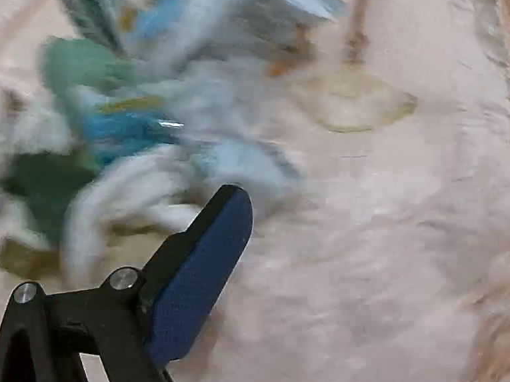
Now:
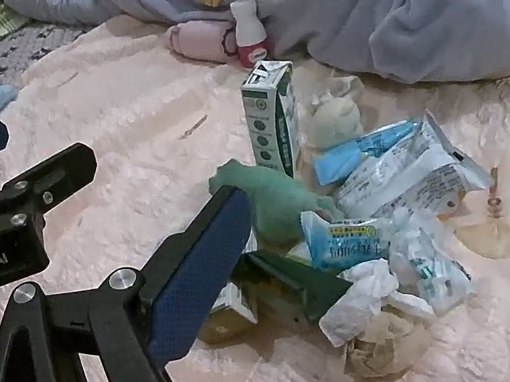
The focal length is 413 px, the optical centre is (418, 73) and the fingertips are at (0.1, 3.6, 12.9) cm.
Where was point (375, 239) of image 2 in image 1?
[159, 116]
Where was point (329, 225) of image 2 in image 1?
[99, 101]
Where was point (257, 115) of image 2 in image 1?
out of view
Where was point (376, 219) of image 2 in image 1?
[168, 83]
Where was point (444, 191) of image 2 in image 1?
[271, 28]
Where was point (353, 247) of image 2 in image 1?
[121, 130]
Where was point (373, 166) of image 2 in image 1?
[187, 7]
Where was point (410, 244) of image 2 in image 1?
[194, 118]
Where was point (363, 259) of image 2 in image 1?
[140, 148]
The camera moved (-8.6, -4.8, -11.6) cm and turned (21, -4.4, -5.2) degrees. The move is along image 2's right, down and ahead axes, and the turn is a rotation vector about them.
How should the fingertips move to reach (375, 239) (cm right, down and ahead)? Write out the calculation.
In image 1: (159, 116)
Lens distortion: too large to triangulate
Depth ~ 27.9 cm
Right of the camera ~ -3.1 cm
Down from the camera ~ 12.0 cm
Offset = (right, down, depth) - fingertips = (-3.1, 12.0, 27.9) - (0.1, 3.6, 12.9) = (-3.2, 8.4, 15.0) cm
Would closing now pinch that exact spot? no
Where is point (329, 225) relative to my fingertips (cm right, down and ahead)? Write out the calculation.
In image 1: (99, 101)
Lens distortion: too large to triangulate
Depth ~ 27.4 cm
Right of the camera ~ -6.3 cm
Down from the camera ~ 10.8 cm
Offset = (right, down, depth) - fingertips = (-6.3, 10.8, 27.4) - (0.1, 3.6, 12.9) = (-6.4, 7.2, 14.5) cm
Would closing now pinch that exact spot? no
